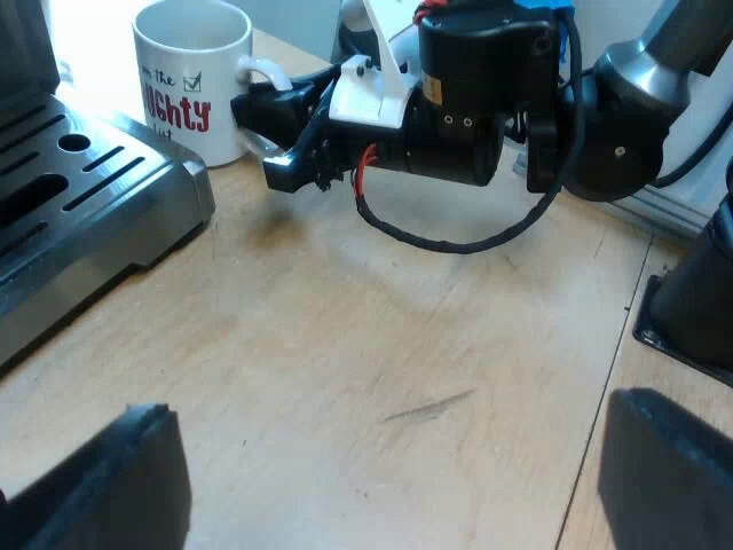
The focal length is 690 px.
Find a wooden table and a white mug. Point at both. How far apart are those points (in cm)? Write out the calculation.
Wooden table: at (401, 355), depth ≈ 44.5 cm
White mug: at (189, 80), depth ≈ 46.4 cm
Offset across the image ≈ 22.9 cm
Depth offset = 46.4 - 44.5 = 1.9 cm
Straight-line distance = sqrt(offset across the image^2 + depth offset^2) = sqrt(22.9^2 + 1.9^2) = 23.0 cm
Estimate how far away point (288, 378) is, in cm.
41.4
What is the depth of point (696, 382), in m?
0.485
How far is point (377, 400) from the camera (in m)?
0.417
